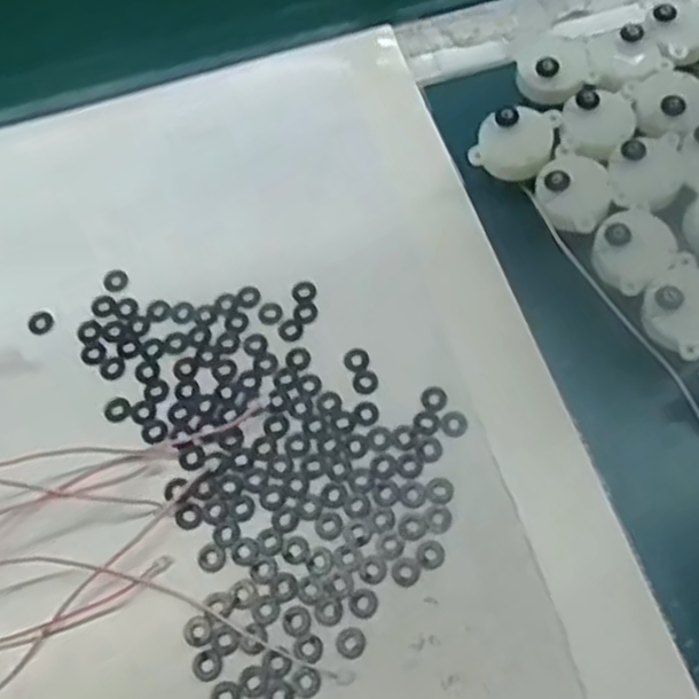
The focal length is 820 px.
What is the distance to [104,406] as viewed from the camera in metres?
0.342

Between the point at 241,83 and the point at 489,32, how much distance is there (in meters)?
0.129

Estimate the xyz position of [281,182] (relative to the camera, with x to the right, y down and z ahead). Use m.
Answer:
(-0.032, -0.078, 0.382)

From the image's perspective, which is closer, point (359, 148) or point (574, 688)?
point (574, 688)

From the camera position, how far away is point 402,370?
34.2 cm

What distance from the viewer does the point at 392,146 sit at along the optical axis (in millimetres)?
391

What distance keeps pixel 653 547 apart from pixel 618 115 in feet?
0.614

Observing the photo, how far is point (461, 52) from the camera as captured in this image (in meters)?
0.399

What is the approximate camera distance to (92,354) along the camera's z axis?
0.353m

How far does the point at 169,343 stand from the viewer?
35.3 cm

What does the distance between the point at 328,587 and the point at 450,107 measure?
0.231 m

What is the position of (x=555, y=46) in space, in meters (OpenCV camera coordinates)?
(0.096, -0.141, 0.376)

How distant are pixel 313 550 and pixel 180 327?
11.3 centimetres

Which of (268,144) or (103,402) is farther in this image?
(268,144)

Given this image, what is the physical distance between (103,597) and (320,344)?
5.10 inches

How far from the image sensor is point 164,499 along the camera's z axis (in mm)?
324

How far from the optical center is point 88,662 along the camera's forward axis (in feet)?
0.990

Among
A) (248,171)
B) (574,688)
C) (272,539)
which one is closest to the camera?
(574,688)

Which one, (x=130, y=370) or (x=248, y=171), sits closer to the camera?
(x=130, y=370)

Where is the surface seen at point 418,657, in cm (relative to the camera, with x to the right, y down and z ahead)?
(2.5, 11.0, 29.4)

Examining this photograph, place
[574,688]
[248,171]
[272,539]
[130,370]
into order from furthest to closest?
[248,171], [130,370], [272,539], [574,688]

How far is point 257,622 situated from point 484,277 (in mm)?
171

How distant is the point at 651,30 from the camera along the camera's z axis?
37.4 cm
